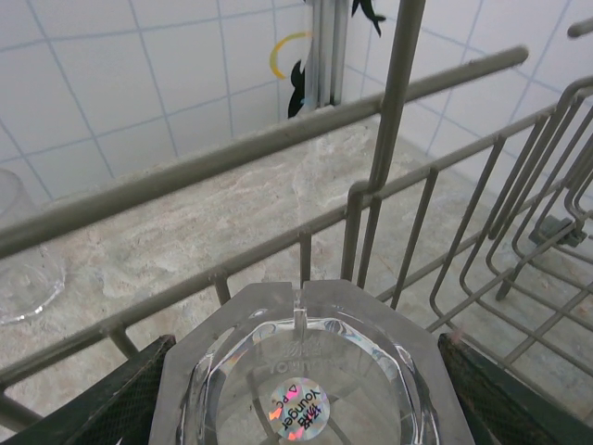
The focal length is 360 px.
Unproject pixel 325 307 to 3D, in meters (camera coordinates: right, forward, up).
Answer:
(0.006, 0.091, -0.021)

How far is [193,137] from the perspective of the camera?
486mm

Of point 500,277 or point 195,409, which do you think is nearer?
point 195,409

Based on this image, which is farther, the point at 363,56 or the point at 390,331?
the point at 363,56

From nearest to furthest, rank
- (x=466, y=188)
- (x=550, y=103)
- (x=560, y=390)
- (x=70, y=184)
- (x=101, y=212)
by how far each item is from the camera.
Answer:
(x=101, y=212) → (x=560, y=390) → (x=550, y=103) → (x=466, y=188) → (x=70, y=184)

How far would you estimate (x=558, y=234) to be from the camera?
277mm

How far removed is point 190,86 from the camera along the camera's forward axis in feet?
1.45

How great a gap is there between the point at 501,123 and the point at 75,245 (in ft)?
1.39

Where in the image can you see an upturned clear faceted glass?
[296,371]

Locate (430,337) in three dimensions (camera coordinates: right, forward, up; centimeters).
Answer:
(3.0, 8.4, -2.7)

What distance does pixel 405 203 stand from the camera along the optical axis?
363 millimetres

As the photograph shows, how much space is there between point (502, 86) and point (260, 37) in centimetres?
28.7

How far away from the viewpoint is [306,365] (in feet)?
0.30

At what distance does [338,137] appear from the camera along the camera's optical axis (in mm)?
450

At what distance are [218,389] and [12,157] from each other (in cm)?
42.1

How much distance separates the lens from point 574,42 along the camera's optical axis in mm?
284

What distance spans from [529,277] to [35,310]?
1.283 ft

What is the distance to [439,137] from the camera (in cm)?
42.9
